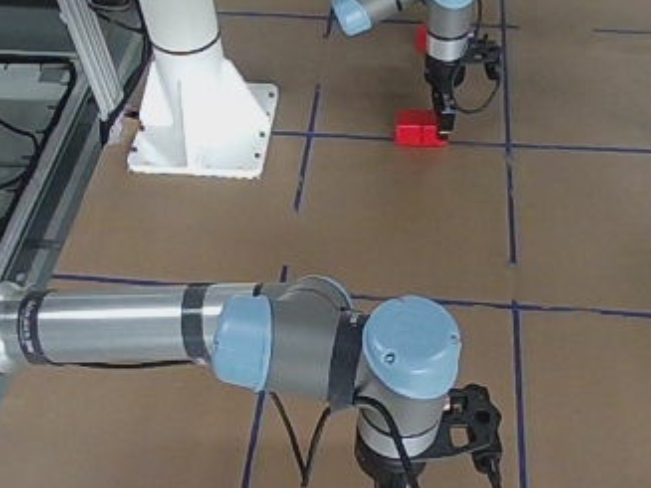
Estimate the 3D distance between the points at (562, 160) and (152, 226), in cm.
79.4
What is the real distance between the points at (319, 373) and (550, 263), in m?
0.811
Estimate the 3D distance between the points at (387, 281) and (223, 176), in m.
0.399
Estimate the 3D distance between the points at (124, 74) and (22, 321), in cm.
86.2
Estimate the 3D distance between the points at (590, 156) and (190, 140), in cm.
77.6
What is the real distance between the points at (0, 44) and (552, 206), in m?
2.686
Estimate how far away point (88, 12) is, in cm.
127.8
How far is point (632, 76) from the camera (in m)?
1.592
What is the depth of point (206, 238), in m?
1.325
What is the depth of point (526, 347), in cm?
119.1
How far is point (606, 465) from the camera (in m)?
1.076
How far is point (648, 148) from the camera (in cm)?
146.1
